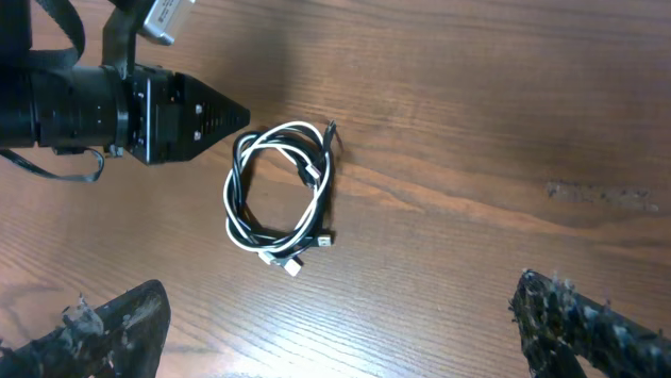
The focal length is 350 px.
### Taking 13 cm as the threshold, is pixel x=584, y=164 beyond it from the camera? Reply YES or NO.
YES

### Pixel x=161, y=129 is how far from the camera?
Roughly 24.6 cm

### Would you say pixel x=627, y=226 sits under 21 cm away from the camera? Reply YES or NO.
NO

### the camera and pixel x=187, y=256 less than 20 cm apart? Reply YES or NO.
NO

### What depth does the camera see pixel x=623, y=300 at?
Roughly 27.3 cm

### Pixel x=535, y=138 — depth?
Roughly 31.5 cm

### Camera-to-pixel x=179, y=303 range?
Roughly 36.6 cm

